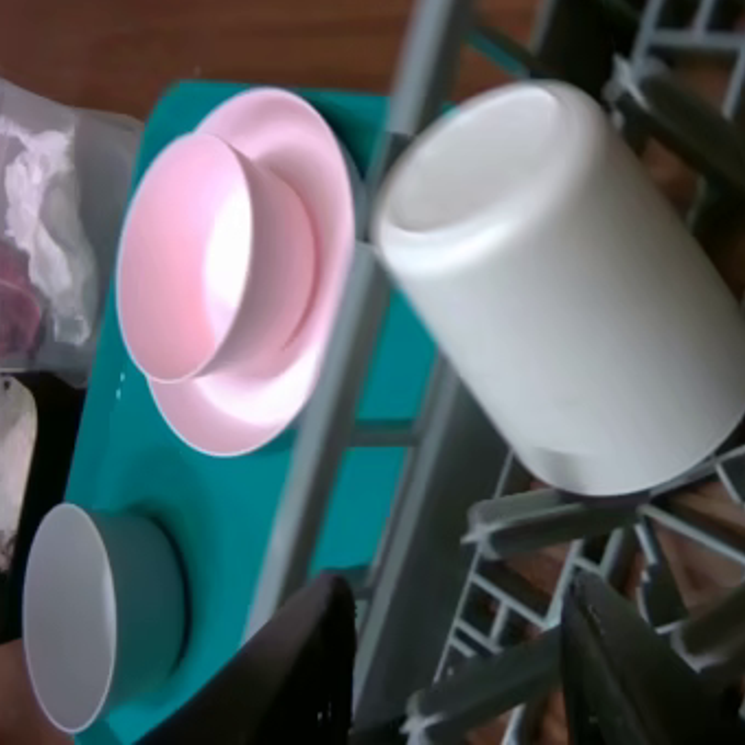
### Tell me how far the end effector's fingertips are from the teal tray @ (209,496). [cm] A rough figure will do. Spell it out.
thirty-three centimetres

### Work out how the tool tip must move in its own frame to touch the dish rack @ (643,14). [cm] A rough figure will do. Spell it out.
right six centimetres, then up seven centimetres, then forward twenty centimetres

